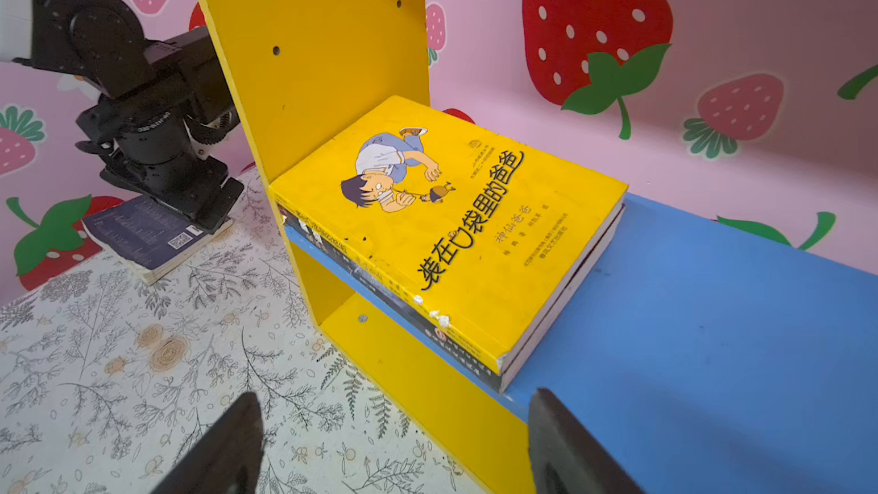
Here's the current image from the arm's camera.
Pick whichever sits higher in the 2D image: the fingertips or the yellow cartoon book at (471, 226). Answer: the yellow cartoon book at (471, 226)
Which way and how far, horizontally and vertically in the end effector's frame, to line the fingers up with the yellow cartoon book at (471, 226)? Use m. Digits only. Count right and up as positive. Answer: [+0.05, -0.03]
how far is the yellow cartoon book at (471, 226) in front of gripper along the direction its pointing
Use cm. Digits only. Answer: 14
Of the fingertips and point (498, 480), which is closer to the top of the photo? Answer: the fingertips
